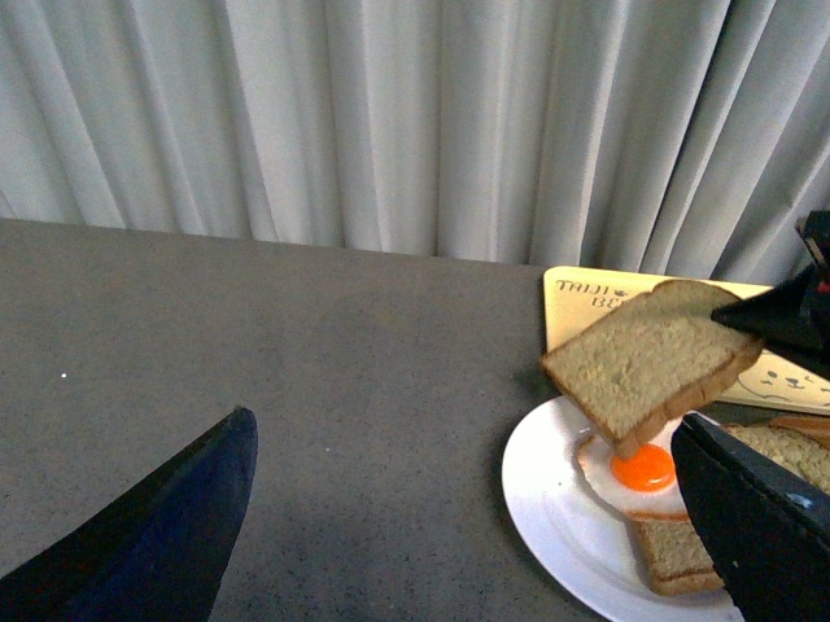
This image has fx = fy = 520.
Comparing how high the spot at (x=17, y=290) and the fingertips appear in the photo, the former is higher.
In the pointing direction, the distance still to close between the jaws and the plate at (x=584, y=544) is 0.142 m.
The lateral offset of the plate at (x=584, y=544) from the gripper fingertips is 0.103 m to the right.
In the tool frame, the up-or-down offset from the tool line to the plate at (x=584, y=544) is 0.230 m down.
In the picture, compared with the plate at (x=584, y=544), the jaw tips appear higher.
